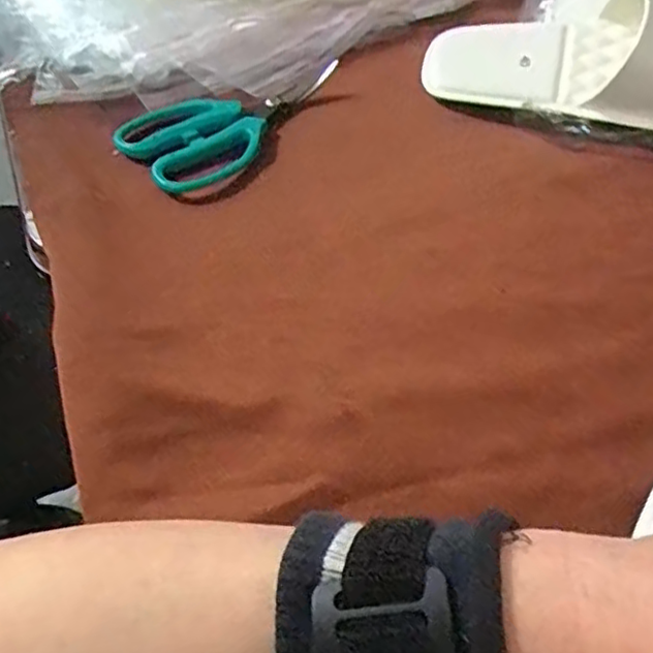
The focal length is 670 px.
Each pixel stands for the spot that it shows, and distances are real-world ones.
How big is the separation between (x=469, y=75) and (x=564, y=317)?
0.640ft

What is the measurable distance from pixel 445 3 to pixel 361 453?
40.5cm

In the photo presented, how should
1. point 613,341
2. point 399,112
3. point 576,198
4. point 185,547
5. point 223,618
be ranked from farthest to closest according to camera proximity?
point 399,112, point 576,198, point 613,341, point 185,547, point 223,618

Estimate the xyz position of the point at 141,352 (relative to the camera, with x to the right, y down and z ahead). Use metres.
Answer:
(-0.086, 0.012, 0.312)

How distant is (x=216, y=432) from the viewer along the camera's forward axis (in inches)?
11.30

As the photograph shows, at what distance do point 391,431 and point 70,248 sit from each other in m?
0.190

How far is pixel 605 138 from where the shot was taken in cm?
41.3

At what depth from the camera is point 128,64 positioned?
0.451m

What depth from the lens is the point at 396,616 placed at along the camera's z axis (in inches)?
6.55

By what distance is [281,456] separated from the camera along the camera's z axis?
0.279 meters

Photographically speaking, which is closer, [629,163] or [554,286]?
[554,286]

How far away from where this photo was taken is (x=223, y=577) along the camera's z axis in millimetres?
189

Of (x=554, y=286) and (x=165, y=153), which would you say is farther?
(x=165, y=153)

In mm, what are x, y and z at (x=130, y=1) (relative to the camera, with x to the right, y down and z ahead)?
(-140, -232, 482)

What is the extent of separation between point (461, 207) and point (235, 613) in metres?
0.277

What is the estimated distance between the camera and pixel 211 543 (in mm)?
202

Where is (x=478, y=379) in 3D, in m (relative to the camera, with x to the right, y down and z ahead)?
(0.069, 0.024, 0.306)

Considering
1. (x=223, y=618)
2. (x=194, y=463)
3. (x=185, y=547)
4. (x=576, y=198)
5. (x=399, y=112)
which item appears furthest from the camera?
(x=399, y=112)

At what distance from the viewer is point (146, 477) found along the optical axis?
0.275m

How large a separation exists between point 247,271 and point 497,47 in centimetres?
24.0

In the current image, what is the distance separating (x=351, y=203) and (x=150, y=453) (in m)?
0.185

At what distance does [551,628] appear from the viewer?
0.158m

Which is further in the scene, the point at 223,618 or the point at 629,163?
the point at 629,163
